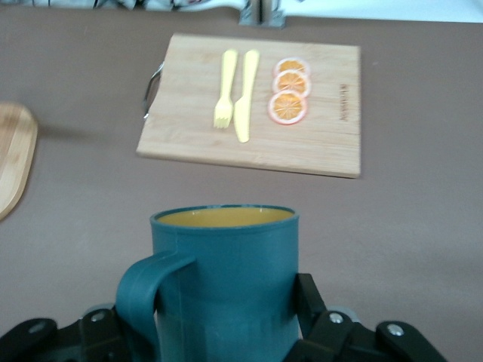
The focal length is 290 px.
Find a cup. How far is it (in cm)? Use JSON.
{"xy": [224, 279], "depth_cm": 11.8}
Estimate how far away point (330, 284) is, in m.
0.369
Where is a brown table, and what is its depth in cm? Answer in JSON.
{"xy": [407, 241], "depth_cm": 38.3}
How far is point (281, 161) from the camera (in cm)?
42.0
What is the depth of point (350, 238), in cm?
38.9
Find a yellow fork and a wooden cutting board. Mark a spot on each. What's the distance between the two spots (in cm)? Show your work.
Yellow fork: pixel (224, 89), depth ~ 46.4 cm
Wooden cutting board: pixel (219, 145), depth ~ 43.5 cm
Difference in the image plane ~ 9.3 cm
Depth difference = 46.4 - 43.5 = 2.9 cm
Total distance = sqrt(difference in the image plane**2 + depth difference**2) = sqrt(9.3**2 + 2.9**2) = 9.7 cm
